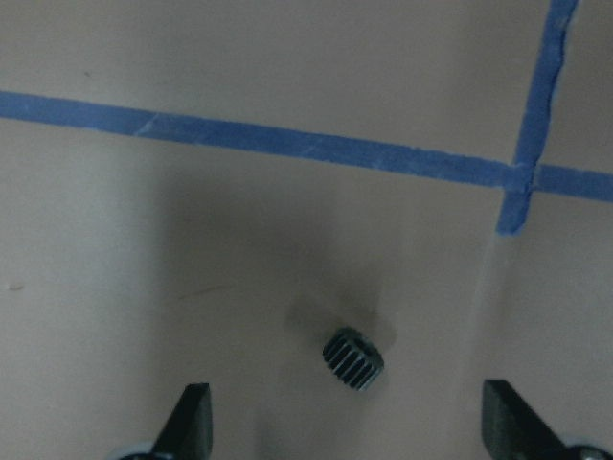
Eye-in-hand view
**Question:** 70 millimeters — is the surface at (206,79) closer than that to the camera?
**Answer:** no

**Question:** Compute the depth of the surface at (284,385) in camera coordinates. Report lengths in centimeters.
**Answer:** roughly 19 centimeters

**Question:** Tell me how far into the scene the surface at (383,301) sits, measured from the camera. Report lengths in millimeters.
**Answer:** roughly 175 millimeters

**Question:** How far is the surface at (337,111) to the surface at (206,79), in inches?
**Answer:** roughly 2 inches

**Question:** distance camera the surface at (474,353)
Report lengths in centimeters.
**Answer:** roughly 18 centimeters

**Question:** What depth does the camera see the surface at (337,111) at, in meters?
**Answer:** roughly 0.16 meters

